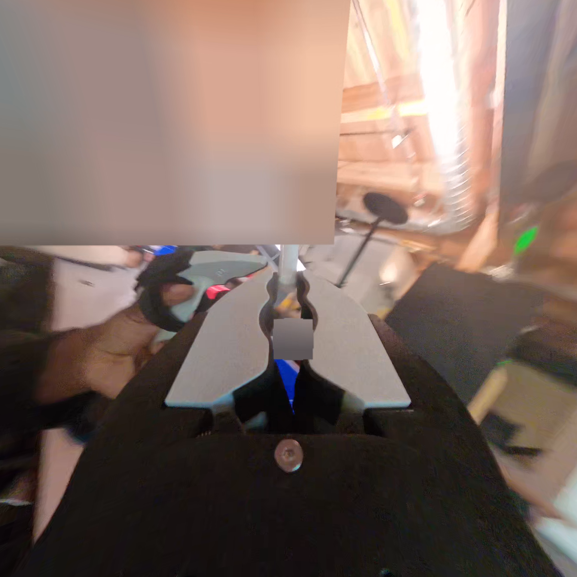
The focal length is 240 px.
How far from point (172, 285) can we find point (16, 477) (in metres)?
0.272

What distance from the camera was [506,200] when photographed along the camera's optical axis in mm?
2066

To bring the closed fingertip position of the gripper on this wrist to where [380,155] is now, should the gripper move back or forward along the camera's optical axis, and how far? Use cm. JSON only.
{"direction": "forward", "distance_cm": 366.0}

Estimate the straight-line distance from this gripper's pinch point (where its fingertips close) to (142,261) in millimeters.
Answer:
1097

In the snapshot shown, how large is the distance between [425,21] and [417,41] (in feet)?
0.374

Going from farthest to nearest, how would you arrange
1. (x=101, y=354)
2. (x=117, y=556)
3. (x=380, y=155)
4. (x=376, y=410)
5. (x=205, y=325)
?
1. (x=380, y=155)
2. (x=101, y=354)
3. (x=205, y=325)
4. (x=376, y=410)
5. (x=117, y=556)

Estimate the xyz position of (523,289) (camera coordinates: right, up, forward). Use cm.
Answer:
(61.6, -0.2, 63.4)

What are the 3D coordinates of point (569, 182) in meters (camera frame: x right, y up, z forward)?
(2.422, 0.916, 2.088)

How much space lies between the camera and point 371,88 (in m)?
2.724

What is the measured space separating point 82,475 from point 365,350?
2.98 inches

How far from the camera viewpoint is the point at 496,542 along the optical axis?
0.040 m

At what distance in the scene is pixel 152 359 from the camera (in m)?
0.075

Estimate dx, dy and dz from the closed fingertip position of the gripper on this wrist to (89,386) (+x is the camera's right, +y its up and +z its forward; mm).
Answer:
(-158, -86, 48)

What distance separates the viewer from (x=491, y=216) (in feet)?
8.506

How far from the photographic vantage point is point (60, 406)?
0.216m

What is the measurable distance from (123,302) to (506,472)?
2175mm

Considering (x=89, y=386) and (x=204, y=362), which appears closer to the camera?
(x=204, y=362)

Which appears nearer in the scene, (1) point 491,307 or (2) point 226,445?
(2) point 226,445

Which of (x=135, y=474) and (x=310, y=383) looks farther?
(x=310, y=383)

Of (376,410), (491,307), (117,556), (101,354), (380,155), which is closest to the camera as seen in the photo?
(117,556)

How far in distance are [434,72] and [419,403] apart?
2272 mm

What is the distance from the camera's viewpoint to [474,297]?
67.6cm

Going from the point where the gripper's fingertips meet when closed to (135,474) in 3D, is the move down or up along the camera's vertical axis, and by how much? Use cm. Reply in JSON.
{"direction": "down", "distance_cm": 4.5}

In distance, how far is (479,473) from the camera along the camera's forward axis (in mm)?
51

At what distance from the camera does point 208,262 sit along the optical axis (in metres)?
0.164

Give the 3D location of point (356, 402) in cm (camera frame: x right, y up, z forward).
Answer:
(1.8, -3.0, 6.4)

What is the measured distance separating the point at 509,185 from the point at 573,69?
0.732 metres
